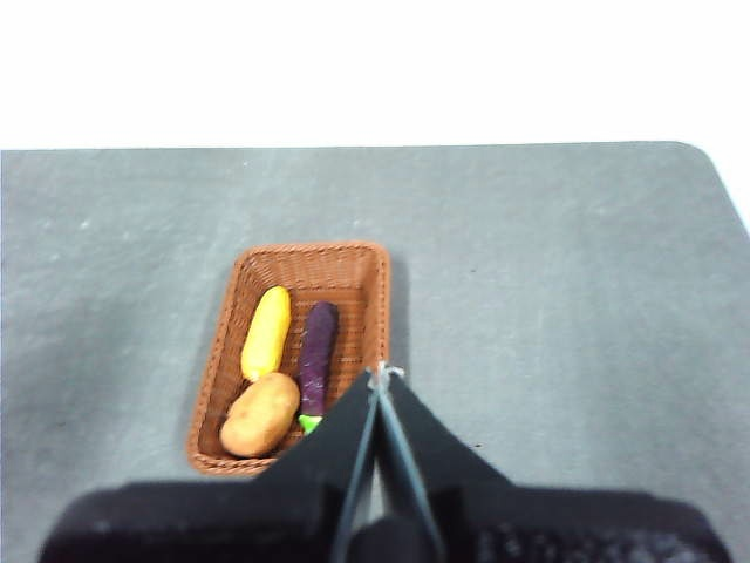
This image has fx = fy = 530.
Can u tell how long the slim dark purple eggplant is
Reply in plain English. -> That's around 0.149 meters.
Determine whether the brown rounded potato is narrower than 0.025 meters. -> No
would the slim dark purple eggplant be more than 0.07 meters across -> No
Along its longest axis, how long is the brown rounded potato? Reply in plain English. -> 0.090 meters end to end.
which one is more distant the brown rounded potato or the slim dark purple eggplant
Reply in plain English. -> My answer is the slim dark purple eggplant.
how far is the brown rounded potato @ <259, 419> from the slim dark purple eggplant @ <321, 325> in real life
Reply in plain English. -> About 0.131 meters, straight-line.
